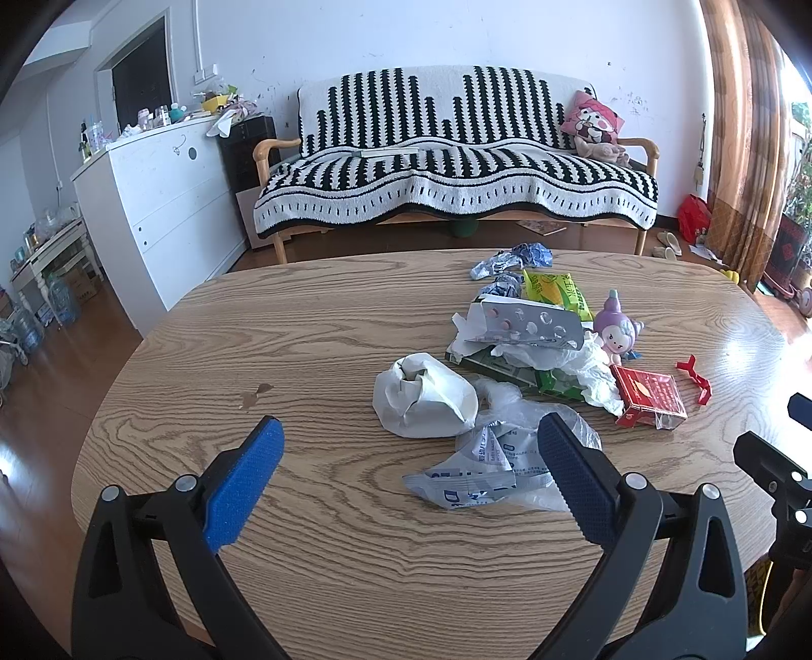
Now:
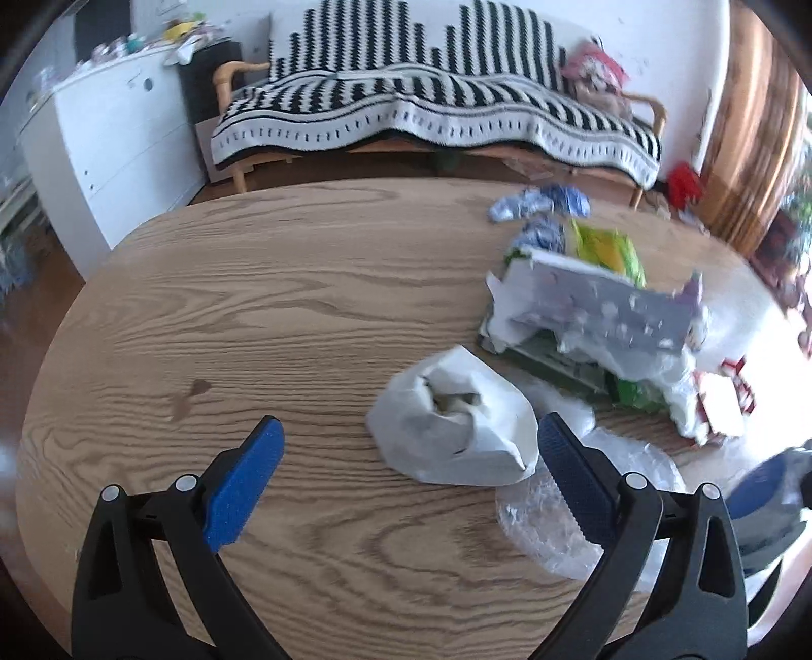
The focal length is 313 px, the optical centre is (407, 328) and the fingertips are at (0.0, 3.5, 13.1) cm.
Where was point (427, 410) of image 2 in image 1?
[399, 379]
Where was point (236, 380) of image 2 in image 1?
[290, 383]
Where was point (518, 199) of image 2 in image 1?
[493, 260]
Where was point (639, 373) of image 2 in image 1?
[550, 364]
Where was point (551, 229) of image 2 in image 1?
[510, 280]
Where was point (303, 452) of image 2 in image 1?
[330, 422]
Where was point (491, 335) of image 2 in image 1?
[453, 351]
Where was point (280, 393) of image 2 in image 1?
[319, 390]
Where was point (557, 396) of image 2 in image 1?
[493, 384]
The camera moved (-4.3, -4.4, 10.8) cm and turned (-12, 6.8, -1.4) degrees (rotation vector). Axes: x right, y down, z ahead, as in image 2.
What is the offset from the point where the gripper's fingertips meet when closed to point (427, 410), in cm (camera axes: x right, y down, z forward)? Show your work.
In image 1: (399, 379)
Lens distortion: small
Corrected for the turn = (399, 379) rotated by (12, -6.8, 1.4) degrees = (361, 312)
Disparity in y = 312 - 410 = -98 px
Pixels from centre = 312 - 328 = -16 px
Depth = (focal length * move down - pixels from centre * move ahead) / disparity = (313 * (-4.4) - (-16) * 10.8) / (-98) = (-1377.2 - (-172.8)) / (-98) = -1204.4 / (-98) = 12.3 cm
Right of the camera = (x - centre x) * depth / focal length = (427 - 407) * 12.3 / 313 = 0.8 cm
Down from the camera = (y - centre y) * depth / focal length = (410 - 328) * 12.3 / 313 = 3.2 cm
Offset = (right, down, depth) - fingertips = (0.8, 3.2, 12.3) - (0.0, 3.5, 13.1) = (0.8, -0.3, -0.8) cm
Is that point where the fingertips would close? yes
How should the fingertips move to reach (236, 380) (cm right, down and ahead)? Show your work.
In image 1: (290, 383)
Lens distortion: noticeable, but triangulation still works here
Corrected for the turn = (290, 383) rotated by (12, -6.8, 1.4) degrees = (247, 315)
Disparity in y = 315 - 380 = -65 px
Pixels from centre = 315 - 328 = -13 px
Depth = (focal length * move down - pixels from centre * move ahead) / disparity = (313 * (-4.4) - (-13) * 10.8) / (-65) = (-1377.2 - (-140.4)) / (-65) = -1236.8 / (-65) = 19.0 cm
Right of the camera: about -11.7 cm
Down from the camera: about 3.5 cm
Offset = (right, down, depth) - fingertips = (-11.7, 3.5, 19.0) - (0.0, 3.5, 13.1) = (-11.7, 0.0, 5.9) cm
Is that point where the fingertips would close? no
